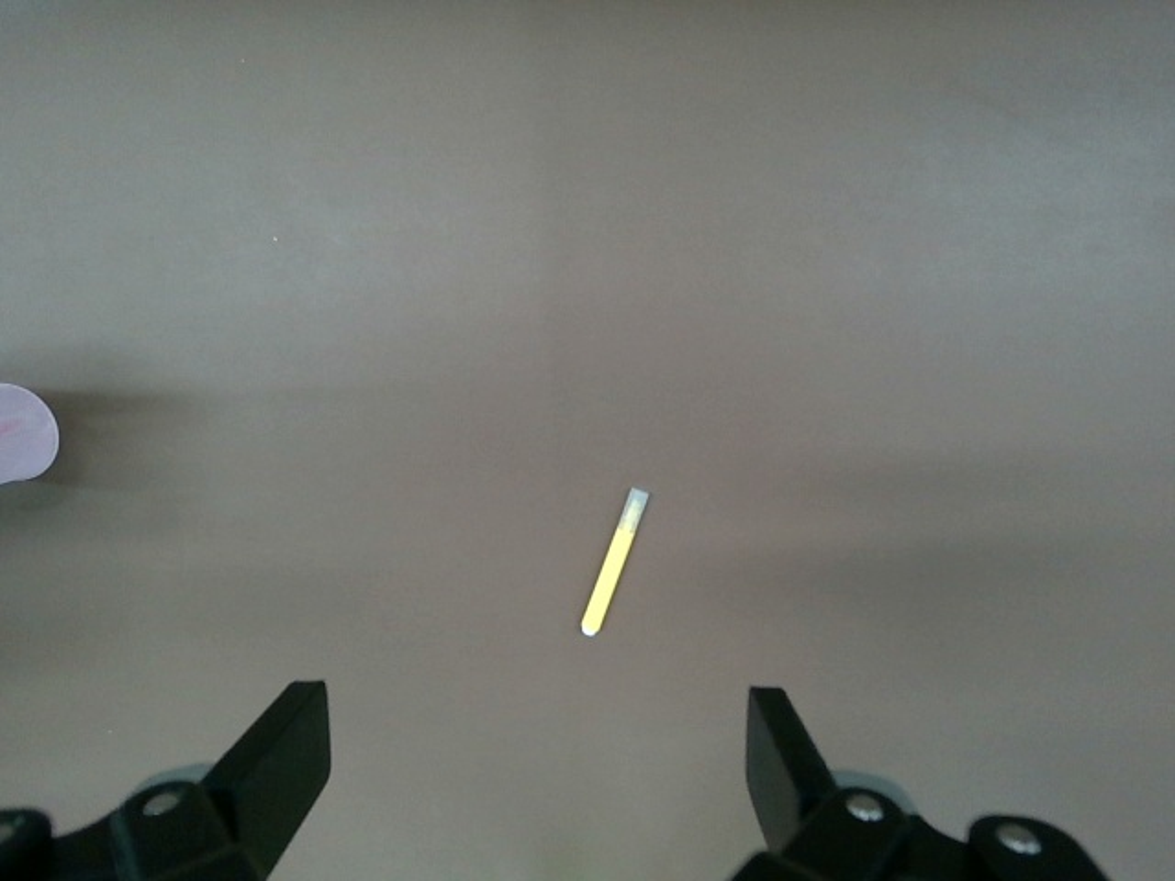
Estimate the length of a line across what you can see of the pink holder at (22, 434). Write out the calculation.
Actual span ≈ 7.0 cm
Edge pixels: (30, 391), (30, 478)
Span in the image = 478 - 391 = 87 px
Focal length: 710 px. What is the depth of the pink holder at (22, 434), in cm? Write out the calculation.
Distance = focal length * actual span / span in the image = 710 * 7.0 / 87 = 57.1 cm
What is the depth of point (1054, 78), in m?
0.529
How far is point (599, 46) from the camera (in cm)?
53.5
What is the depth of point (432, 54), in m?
0.539
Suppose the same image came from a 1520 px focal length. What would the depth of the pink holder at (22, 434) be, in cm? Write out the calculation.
Distance = focal length * actual span / span in the image = 1520 * 7.0 / 87 = 122.3 cm
